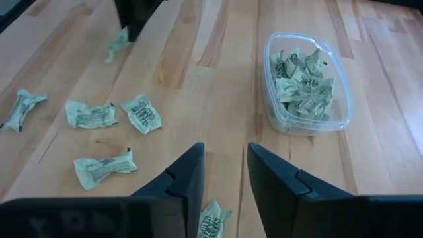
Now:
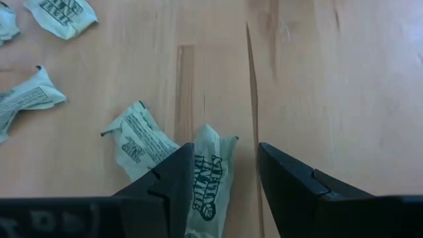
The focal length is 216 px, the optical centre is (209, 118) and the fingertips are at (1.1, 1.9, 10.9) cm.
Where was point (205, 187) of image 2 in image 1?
[209, 235]
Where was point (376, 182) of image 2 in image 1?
out of view
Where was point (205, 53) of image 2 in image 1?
[218, 159]
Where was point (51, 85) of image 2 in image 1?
[132, 160]
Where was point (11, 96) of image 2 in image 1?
[112, 163]
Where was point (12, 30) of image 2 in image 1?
[112, 120]
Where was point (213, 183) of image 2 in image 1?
[213, 233]
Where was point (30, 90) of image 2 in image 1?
[123, 161]
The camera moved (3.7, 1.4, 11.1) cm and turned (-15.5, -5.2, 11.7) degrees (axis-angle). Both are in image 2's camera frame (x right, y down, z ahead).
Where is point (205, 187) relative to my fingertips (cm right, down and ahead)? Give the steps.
Same point in image 1: (209, 235)
Lens distortion: small
Corrected for the turn = (209, 235) rotated by (15.5, 5.2, -11.7) degrees = (244, 165)
Shift in x = 244 - 205 = 39 px
Pixels from centre = 244 - 209 = 35 px
Depth = (focal length · move right - pixels from centre · move ahead) / shift = (216 · 3.7 - 35 · 11.1) / 39 = (799.2 - 388.5) / 39 = 410.7 / 39 = 10.5 cm
Right of the camera = (x - centre x) · depth / focal length = (205 - 209) · 10.5 / 216 = -0.2 cm
Down from the camera = (y - centre y) · depth / focal length = (187 - 118) · 10.5 / 216 = 3.4 cm
Offset = (right, down, depth) - fingertips = (-0.2, 3.4, 10.5) - (1.1, 1.9, 10.9) = (-1.3, 1.5, -0.4) cm
Between the fingers? maybe
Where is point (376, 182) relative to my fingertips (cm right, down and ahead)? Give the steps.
Same point in image 1: out of view, so can't triangulate
Depth ≈ 10.4 cm
Right of the camera ≈ 8.2 cm
Down from the camera ≈ 3.1 cm
Offset = (right, down, depth) - fingertips = (8.2, 3.1, 10.4) - (1.1, 1.9, 10.9) = (7.1, 1.2, -0.5) cm
Between the fingers? no
